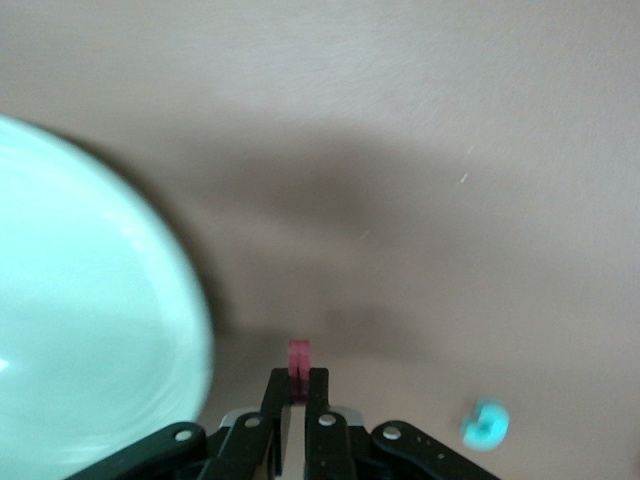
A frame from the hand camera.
Question: Who is nearer to the camera, the surface at <89, 57> or the surface at <212, 299>?
[A] the surface at <89, 57>
[B] the surface at <212, 299>
Answer: A

Question: For this image, determine the depth of the green plate seen at <90, 330>.
[A] 195 mm
[B] 384 mm
[C] 540 mm
[D] 273 mm
Answer: A

Question: Straight-line distance, the surface at <315, 191> to the green plate seen at <90, 330>?
[A] 265 mm
[B] 373 mm
[C] 134 mm
[D] 188 mm
Answer: C

Question: Please report the distance between the lens and the surface at <621, 169>.
[A] 179 mm
[B] 24 mm
[C] 92 mm
[D] 47 mm
Answer: A

Question: How much distance lies between the surface at <409, 127> and the surface at <89, 57>, point to point?
[A] 140 mm
[B] 262 mm
Answer: A

Question: is the camera less than 100 mm away from the surface at <216, 364>
[A] Yes
[B] No
Answer: B

